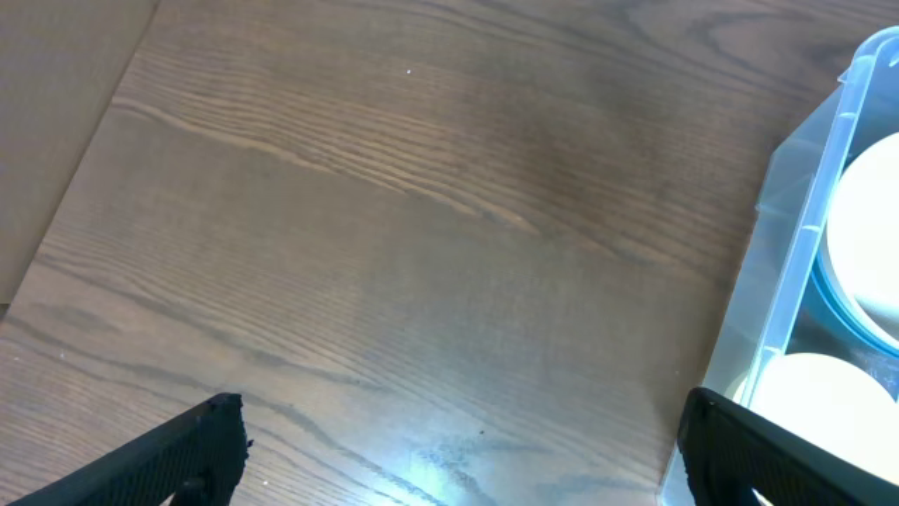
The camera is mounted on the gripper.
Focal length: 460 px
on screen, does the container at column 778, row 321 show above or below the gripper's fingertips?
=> above
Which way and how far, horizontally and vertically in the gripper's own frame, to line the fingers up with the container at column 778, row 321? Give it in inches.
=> right 7.6 in, down 3.2 in
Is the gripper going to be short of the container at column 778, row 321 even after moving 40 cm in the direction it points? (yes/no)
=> no
